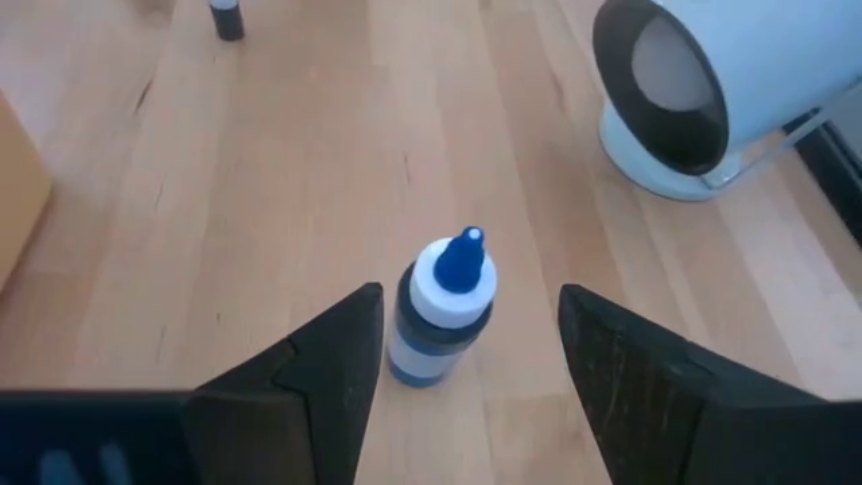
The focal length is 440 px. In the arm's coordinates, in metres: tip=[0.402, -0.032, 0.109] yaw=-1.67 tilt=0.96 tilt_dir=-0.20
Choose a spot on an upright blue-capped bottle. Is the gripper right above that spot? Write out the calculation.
Upright blue-capped bottle: pixel (441, 313)
Spot straight below the gripper: (419, 416)
Error right in the image: about -0.004 m
Error up in the image: about 0.012 m
Image right, in the arm's axes = (cos(yaw), sin(yaw)) = (cos(-1.67), sin(-1.67)) = (-0.099, -0.995)
Image up, in the arm's axes = (-sin(yaw), cos(yaw)) = (0.995, -0.099)
Move = error right * image right + error up * image up = -0.004 * (-0.099, -0.995) + 0.012 * (0.995, -0.099) = (0.012, 0.003) m
Target = tip + move = (0.402, -0.032) + (0.012, 0.003) = (0.414, -0.029) m
Distance to move = sqrt(0.012^2 + 0.003^2) = 0.012 m
Lined up (within 0.02 m)? 0.012 < 0.02, so yes
